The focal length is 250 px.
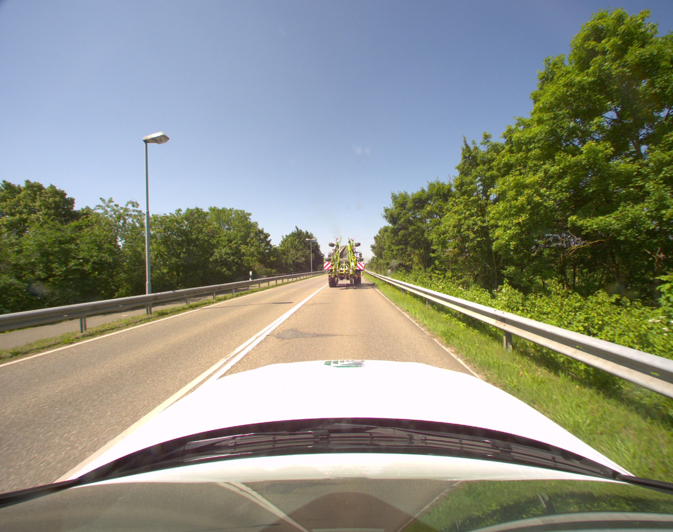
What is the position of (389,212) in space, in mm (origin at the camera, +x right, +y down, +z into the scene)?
(3936, -4208, 20516)

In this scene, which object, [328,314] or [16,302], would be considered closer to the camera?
[328,314]

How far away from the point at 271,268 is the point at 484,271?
3897cm

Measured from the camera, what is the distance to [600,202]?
6864 millimetres

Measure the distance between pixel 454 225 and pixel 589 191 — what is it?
5499 mm

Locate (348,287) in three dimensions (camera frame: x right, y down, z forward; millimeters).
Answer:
(522, 1591, 17279)

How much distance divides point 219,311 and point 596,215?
11.5 m

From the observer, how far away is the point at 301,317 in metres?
7.52

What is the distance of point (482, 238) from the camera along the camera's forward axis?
11540mm

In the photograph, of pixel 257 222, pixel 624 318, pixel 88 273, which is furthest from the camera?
pixel 257 222

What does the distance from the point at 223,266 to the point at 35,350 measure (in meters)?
19.8

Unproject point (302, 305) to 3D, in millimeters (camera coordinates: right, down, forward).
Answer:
(-1505, 1573, 9763)

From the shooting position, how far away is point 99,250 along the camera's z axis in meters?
12.3

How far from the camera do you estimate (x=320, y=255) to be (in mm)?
68547

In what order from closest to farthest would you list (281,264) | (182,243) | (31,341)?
(31,341) < (182,243) < (281,264)

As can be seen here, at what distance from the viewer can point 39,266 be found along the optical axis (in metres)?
10.2

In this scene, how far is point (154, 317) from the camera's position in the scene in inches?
305

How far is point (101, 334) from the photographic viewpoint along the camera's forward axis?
5884mm

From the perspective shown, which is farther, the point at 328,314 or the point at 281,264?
the point at 281,264

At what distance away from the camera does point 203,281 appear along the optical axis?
19949 millimetres

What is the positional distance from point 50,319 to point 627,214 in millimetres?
12974

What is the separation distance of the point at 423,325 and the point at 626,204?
6.06 m

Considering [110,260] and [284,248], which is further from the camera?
[284,248]
